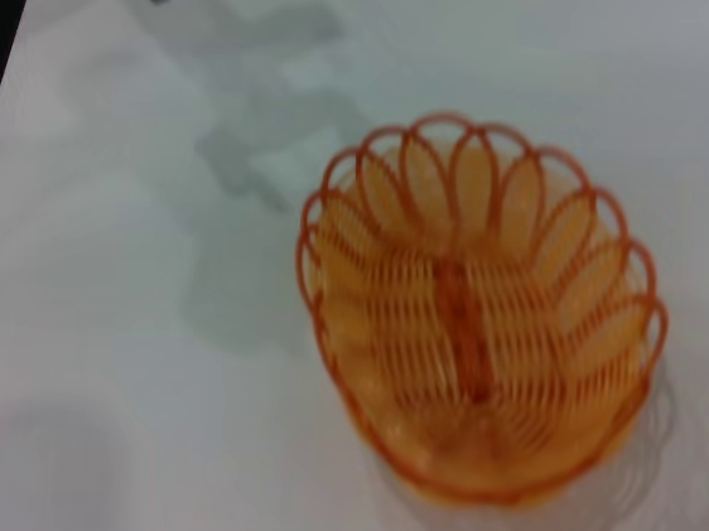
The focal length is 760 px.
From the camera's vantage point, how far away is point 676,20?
52.1 cm

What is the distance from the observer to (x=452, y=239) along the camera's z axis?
0.373 metres

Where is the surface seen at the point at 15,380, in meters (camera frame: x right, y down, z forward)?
(-0.152, 0.052, 0.349)

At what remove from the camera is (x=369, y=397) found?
306mm

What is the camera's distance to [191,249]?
1.309ft

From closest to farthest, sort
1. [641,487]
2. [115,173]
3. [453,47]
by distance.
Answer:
[641,487] < [115,173] < [453,47]

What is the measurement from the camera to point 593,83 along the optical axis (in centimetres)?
48.0

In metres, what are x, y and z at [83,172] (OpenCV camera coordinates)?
(-0.155, -0.053, 0.442)

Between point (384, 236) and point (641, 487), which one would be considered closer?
point (641, 487)

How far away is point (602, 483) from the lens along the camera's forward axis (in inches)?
12.02

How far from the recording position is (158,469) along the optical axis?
317mm

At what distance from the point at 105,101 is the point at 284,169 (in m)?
0.135

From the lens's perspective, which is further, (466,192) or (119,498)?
(466,192)

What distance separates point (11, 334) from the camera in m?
0.366

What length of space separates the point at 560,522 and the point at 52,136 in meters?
0.357

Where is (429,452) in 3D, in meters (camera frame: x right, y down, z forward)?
(0.029, 0.071, 0.291)

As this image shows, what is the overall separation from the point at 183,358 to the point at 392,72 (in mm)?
244

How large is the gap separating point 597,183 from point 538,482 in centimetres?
21.4

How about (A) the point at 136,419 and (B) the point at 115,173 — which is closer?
(A) the point at 136,419

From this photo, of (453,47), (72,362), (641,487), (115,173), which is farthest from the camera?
(453,47)

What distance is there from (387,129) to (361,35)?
0.109 m

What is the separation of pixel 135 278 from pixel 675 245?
0.273 meters

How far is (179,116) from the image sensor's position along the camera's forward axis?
47.3 cm
